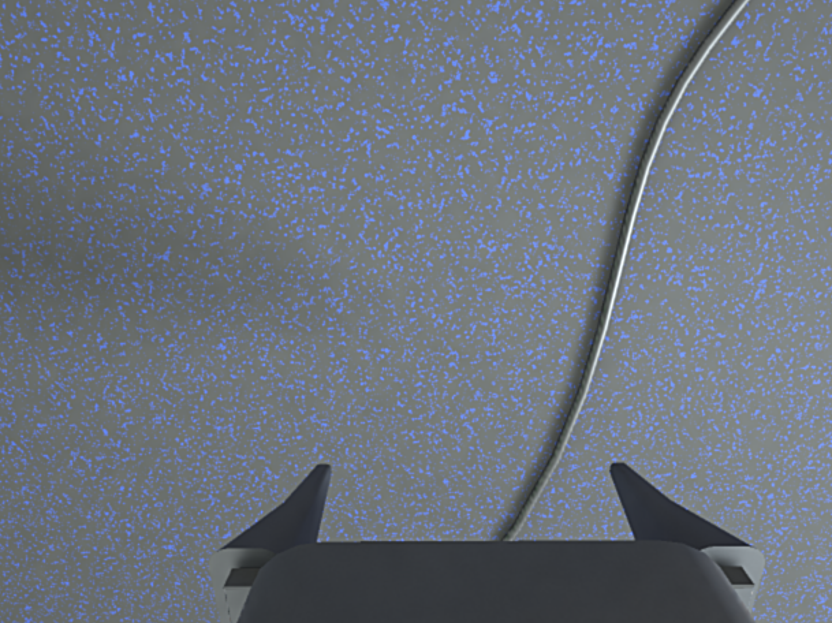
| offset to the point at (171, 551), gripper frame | left: 6.4 in / down: 4.5 in / forward: 2.9 in |
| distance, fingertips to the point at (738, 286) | 6.0 in |
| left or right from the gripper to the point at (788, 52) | right |
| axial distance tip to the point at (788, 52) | 2.9 in |
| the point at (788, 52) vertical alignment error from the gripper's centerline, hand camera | up: 5.4 in |
